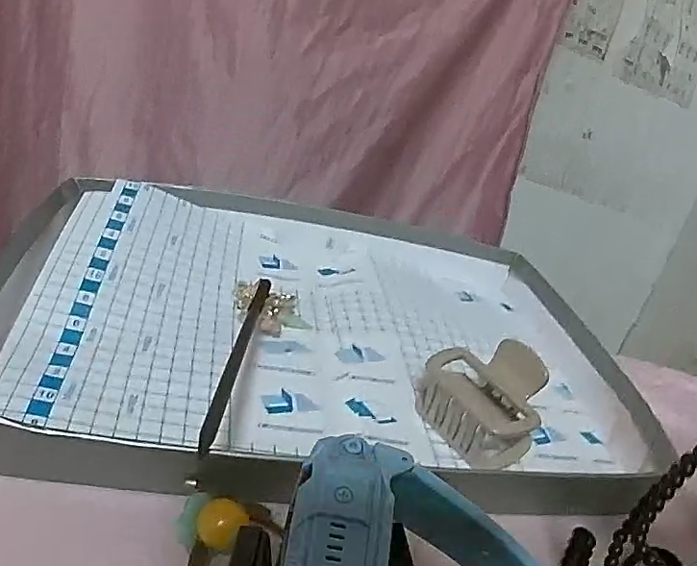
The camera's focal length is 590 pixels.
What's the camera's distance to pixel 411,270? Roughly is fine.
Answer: About 17 in.
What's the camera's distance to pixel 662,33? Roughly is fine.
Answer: About 35 in.
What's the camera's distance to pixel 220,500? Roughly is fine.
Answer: About 7 in.
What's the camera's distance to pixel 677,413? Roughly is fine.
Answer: About 15 in.
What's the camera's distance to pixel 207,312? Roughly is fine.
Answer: About 13 in.
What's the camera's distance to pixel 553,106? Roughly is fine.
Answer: About 37 in.
